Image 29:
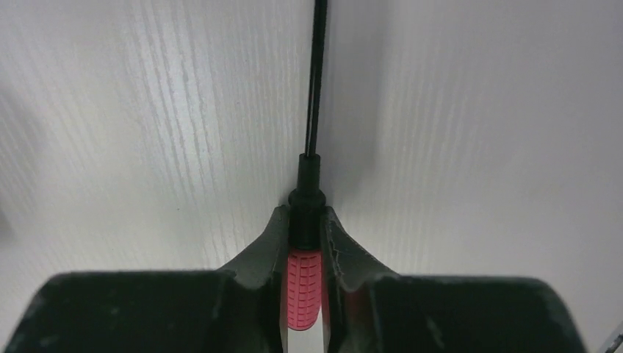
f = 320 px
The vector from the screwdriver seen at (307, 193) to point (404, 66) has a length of 6 cm.
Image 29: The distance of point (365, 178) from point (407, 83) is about 4 cm.
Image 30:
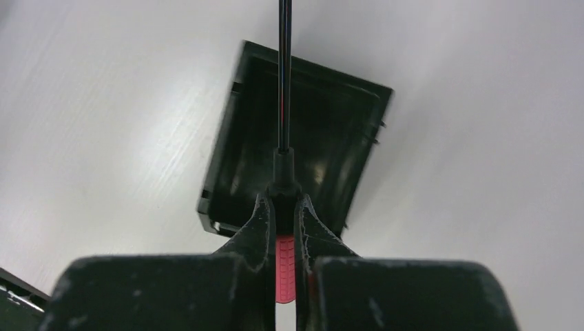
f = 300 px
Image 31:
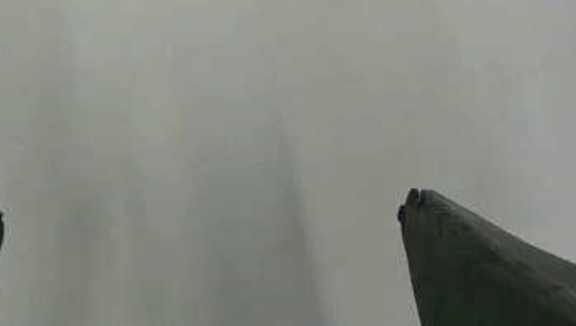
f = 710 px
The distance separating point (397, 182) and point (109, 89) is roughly 9 cm.
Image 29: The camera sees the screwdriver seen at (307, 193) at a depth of 14 cm.
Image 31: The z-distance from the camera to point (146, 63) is 21 cm.
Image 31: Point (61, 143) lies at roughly 20 cm from the camera.
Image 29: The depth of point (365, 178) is 14 cm.
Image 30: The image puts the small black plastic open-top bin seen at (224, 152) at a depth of 25 cm.
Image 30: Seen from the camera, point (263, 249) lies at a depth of 8 cm.
